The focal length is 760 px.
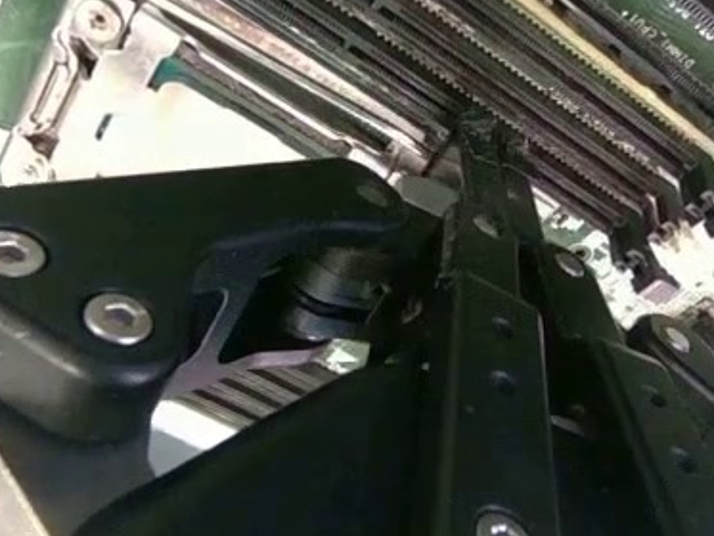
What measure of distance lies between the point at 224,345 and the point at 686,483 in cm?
5.9

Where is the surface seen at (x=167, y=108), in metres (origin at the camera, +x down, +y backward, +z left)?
(-0.032, -0.156, 0.038)

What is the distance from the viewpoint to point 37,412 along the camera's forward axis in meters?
0.072

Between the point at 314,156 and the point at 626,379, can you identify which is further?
the point at 314,156

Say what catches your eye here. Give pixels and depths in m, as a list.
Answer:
- socket surround [87,83]: 0.156 m

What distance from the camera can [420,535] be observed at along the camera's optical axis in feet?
0.213

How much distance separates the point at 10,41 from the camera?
0.160 m

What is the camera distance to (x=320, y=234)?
0.101 m

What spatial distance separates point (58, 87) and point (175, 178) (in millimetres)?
78

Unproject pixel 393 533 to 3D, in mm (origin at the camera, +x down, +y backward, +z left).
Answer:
(23, -69, -3)

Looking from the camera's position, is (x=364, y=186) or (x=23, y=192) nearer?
(x=23, y=192)

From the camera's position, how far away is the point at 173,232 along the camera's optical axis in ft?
0.284

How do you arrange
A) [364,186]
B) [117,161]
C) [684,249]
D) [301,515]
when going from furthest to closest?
1. [117,161]
2. [684,249]
3. [364,186]
4. [301,515]

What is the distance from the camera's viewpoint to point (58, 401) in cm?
7.1

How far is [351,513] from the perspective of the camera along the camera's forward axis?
69 mm

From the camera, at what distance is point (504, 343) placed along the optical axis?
0.088m

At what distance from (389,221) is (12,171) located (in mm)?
108
